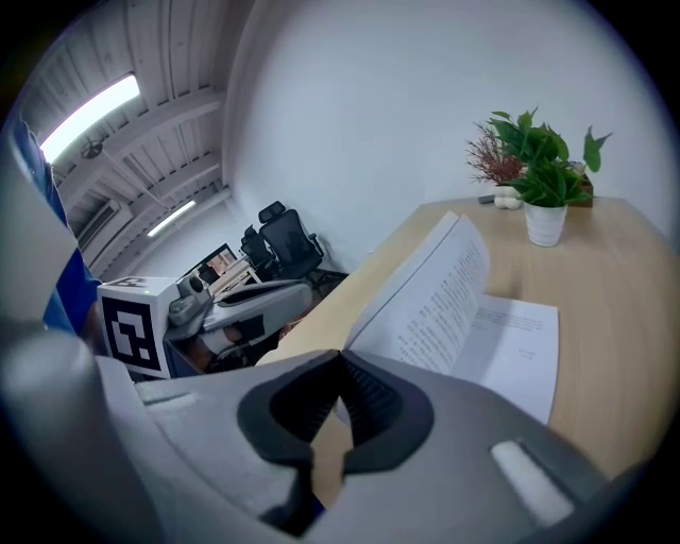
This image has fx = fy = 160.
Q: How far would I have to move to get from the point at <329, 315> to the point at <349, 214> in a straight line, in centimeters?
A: 103.3 centimeters.
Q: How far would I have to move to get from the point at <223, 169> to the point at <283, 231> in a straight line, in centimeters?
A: 232.8 centimeters.
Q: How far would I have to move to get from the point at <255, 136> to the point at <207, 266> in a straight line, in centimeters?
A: 360.7 centimeters.
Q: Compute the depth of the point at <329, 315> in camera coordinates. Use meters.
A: 0.389 meters.
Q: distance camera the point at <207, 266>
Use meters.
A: 3.463 meters.
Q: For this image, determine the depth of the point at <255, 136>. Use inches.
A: 51.7 inches.
